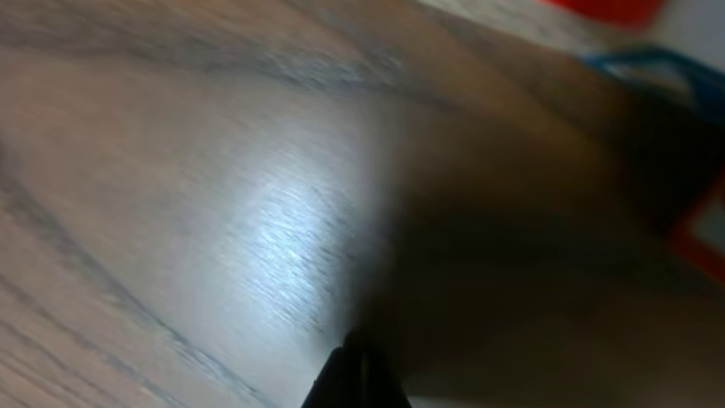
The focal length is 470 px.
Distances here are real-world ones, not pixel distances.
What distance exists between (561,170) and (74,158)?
0.095 m

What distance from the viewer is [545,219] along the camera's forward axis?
3.27 inches

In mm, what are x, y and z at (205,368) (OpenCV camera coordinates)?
(-35, 36, 103)

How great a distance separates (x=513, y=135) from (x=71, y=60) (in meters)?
0.085

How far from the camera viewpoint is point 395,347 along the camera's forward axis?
94 millimetres

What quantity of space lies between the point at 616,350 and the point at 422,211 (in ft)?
0.144

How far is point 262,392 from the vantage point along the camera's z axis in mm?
101

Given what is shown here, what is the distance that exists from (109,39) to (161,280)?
0.049 m

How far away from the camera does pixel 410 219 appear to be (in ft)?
0.286

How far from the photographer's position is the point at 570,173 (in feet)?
0.264

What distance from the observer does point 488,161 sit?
82mm

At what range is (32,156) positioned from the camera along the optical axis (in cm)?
9.8

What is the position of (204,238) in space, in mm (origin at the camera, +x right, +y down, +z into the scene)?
(-32, 7, 95)

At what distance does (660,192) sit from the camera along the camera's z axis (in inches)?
3.10

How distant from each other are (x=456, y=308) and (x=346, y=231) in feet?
0.084

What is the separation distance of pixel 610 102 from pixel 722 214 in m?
0.023

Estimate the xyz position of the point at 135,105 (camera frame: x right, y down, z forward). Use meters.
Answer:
(-0.044, -0.019, 0.091)

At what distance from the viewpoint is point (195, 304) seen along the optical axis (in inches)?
3.91
